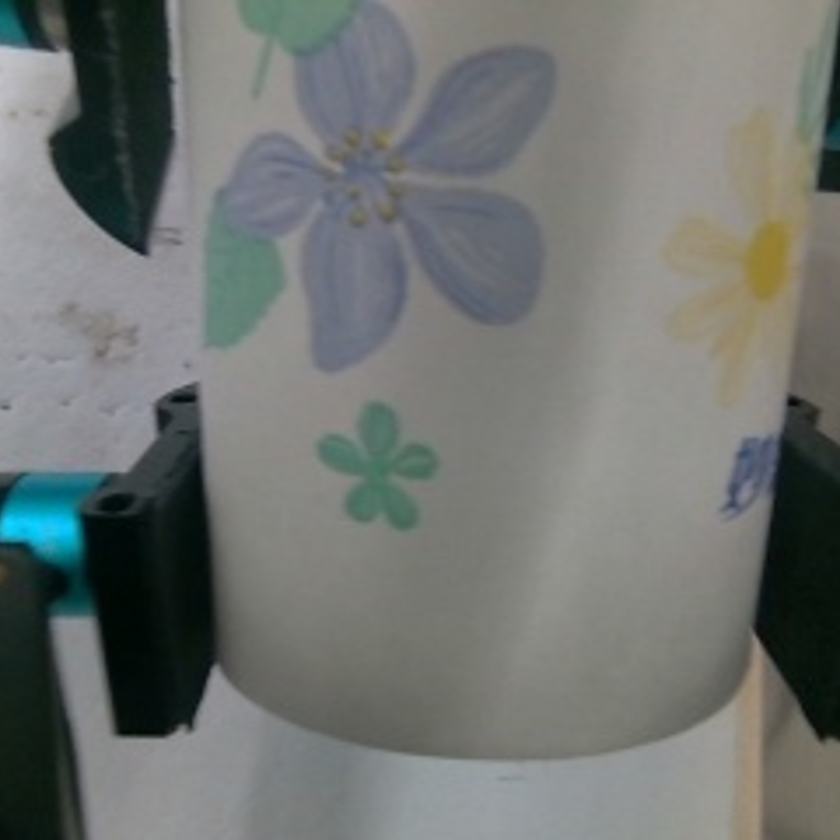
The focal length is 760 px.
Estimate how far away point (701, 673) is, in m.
0.061
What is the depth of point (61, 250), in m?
0.195
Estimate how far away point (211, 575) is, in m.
0.070
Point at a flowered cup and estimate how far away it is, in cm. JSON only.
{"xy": [498, 176], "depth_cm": 4.5}
